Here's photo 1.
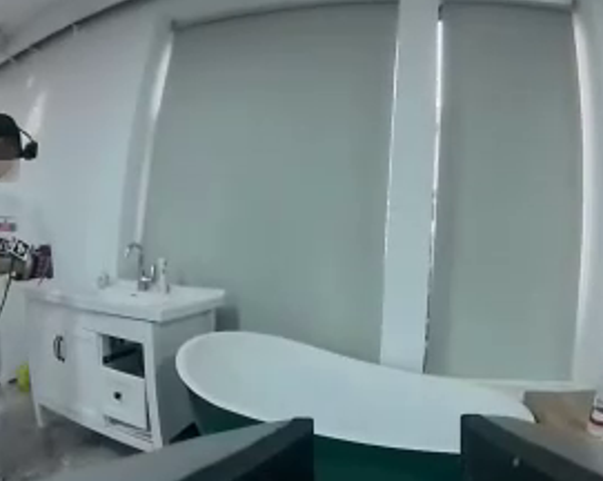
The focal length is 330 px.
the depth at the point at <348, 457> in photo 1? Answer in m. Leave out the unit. 0.80
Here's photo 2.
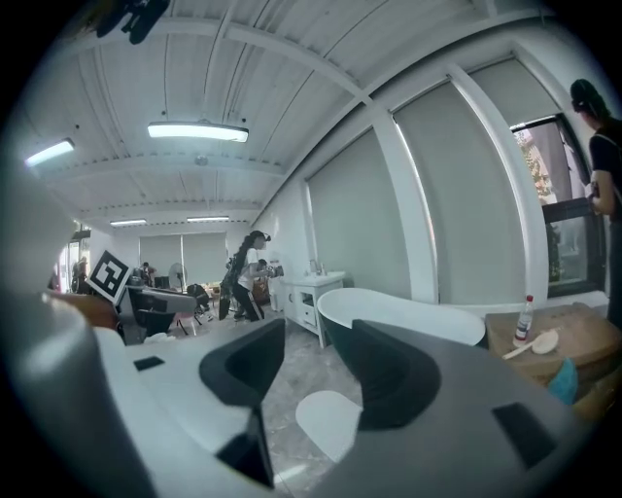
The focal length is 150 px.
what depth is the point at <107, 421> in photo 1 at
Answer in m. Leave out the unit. 1.41
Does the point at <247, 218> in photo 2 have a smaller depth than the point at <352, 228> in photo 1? nope
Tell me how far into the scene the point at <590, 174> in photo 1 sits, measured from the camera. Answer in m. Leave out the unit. 1.24
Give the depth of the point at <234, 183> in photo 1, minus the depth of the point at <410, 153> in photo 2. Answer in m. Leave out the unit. 0.76
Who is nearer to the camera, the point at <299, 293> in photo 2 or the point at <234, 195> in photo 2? point at <299, 293> in photo 2
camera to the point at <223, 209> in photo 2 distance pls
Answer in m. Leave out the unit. 3.61
